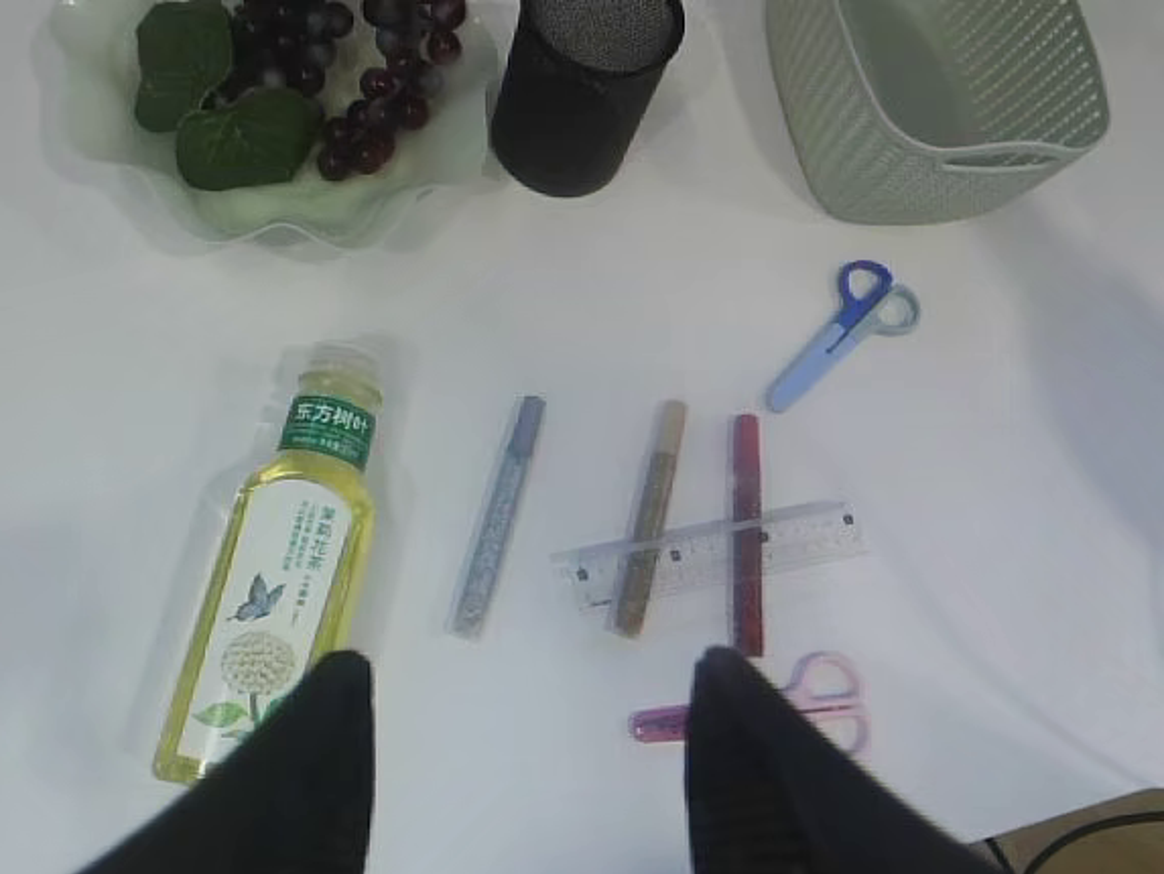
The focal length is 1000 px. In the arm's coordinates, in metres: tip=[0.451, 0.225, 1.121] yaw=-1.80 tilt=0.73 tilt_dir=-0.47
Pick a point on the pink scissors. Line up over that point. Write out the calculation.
Pink scissors: pixel (823, 690)
Spot straight below the gripper: (357, 786)
Error right in the picture ≈ 0.231 m
Error up in the picture ≈ 0.049 m
Picture right, in the arm's axes = (cos(yaw), sin(yaw)) = (cos(-1.80), sin(-1.80)) = (-0.227, -0.974)
Picture up, in the arm's axes = (-sin(yaw), cos(yaw)) = (0.974, -0.227)
Move = error right × picture right + error up × picture up = 0.231 × (-0.227, -0.974) + 0.049 × (0.974, -0.227) = (-0.005, -0.236) m
Target = tip + move = (0.451, 0.225) + (-0.005, -0.236) = (0.446, -0.011) m
Distance to move = √((-0.005)² + (-0.236)²) = 0.236 m
Lined up already (within 0.02 m)? 0.236 ≥ 0.02, so no
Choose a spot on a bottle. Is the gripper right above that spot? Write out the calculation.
Bottle: pixel (291, 564)
Spot straight below the gripper: (357, 786)
Error right in the picture ≈ -0.036 m
Error up in the picture ≈ 0.086 m
Picture right, in the arm's axes = (cos(yaw), sin(yaw)) = (cos(-1.80), sin(-1.80)) = (-0.227, -0.974)
Picture up, in the arm's axes = (-sin(yaw), cos(yaw)) = (0.974, -0.227)
Move = error right × picture right + error up × picture up = -0.036 × (-0.227, -0.974) + 0.086 × (0.974, -0.227) = (0.092, 0.016) m
Target = tip + move = (0.451, 0.225) + (0.092, 0.016) = (0.543, 0.241) m
Distance to move = √(0.092² + 0.016²) = 0.093 m
Lined up (within 0.02 m)? 0.093 ≥ 0.02, so no
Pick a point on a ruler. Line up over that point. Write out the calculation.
Ruler: pixel (813, 533)
Spot straight below the gripper: (357, 786)
Error right in the picture ≈ 0.231 m
Error up in the picture ≈ 0.129 m
Picture right, in the arm's axes = (cos(yaw), sin(yaw)) = (cos(-1.80), sin(-1.80)) = (-0.227, -0.974)
Picture up, in the arm's axes = (-sin(yaw), cos(yaw)) = (0.974, -0.227)
Move = error right × picture right + error up × picture up = 0.231 × (-0.227, -0.974) + 0.129 × (0.974, -0.227) = (0.073, -0.254) m
Target = tip + move = (0.451, 0.225) + (0.073, -0.254) = (0.524, -0.029) m
Distance to move = √(0.073² + (-0.254)²) = 0.264 m
Lined up already (within 0.02 m)? 0.264 ≥ 0.02, so no
